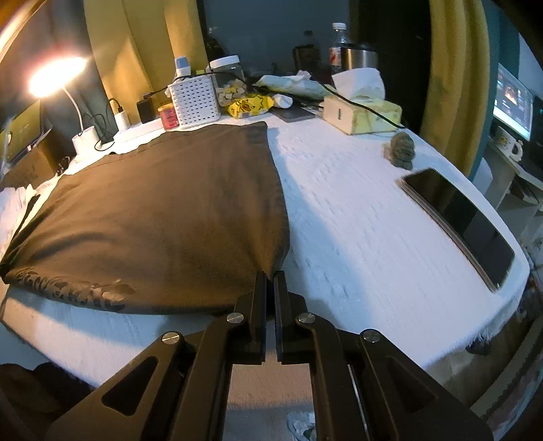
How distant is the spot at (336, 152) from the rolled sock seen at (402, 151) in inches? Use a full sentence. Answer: The spot at (336, 152) lies at a distance from the rolled sock seen at (402, 151) of about 3.5 inches.
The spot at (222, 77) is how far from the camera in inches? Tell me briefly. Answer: The depth at the spot at (222, 77) is 13.8 inches.
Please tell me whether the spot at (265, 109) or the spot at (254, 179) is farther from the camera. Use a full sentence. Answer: Of the two, the spot at (265, 109) and the spot at (254, 179), the farther is the spot at (265, 109).
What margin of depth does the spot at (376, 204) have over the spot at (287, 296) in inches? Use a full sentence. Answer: The additional distance from the camera to the spot at (376, 204), beyond the spot at (287, 296), is 3.5 inches.
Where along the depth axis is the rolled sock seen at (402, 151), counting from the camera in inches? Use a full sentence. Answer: The depth at the rolled sock seen at (402, 151) is 8.1 inches.
